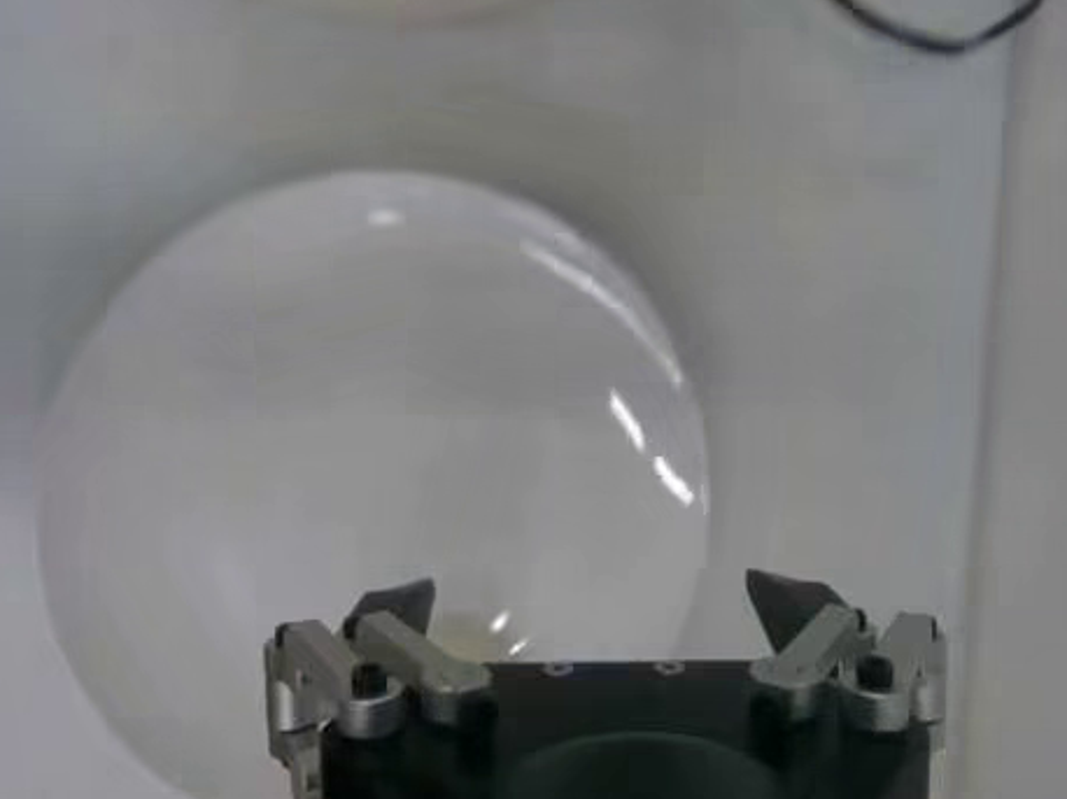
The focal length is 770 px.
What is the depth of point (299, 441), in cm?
36.3
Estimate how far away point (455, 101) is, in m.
0.385
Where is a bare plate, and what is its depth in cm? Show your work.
Position in the image: (278, 441)
Edges: (51, 613), (666, 329)
Apparent size = √((666 − 51)² + (613 − 329)²) = 677 px
Actual size ≈ 31.0 cm
Depth = focal length × actual size / apparent size = 770 × 31.0 / 677 = 35.3 cm
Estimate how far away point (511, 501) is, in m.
0.393
